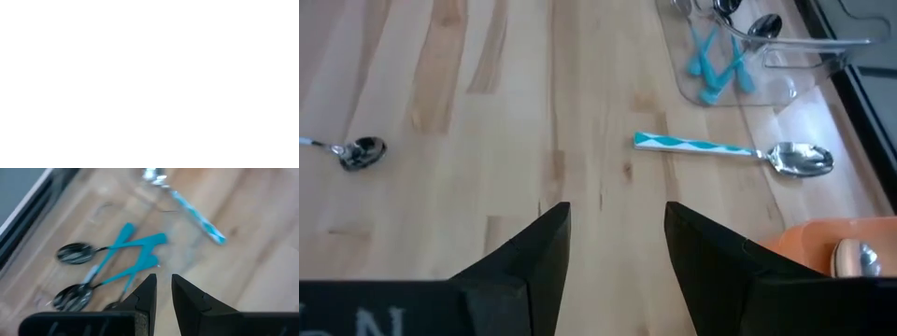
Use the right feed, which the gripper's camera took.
Input: How far across, left or right, is the light-blue patterned handle @ x=719, y=147 from the jaws? Reply in plain English.
Output: Approximately 112 millimeters to the right.
Input: how far forward must the claw go to be level with the light-blue patterned handle @ x=719, y=147
Reply in plain English.
Output: Something like 194 millimeters.
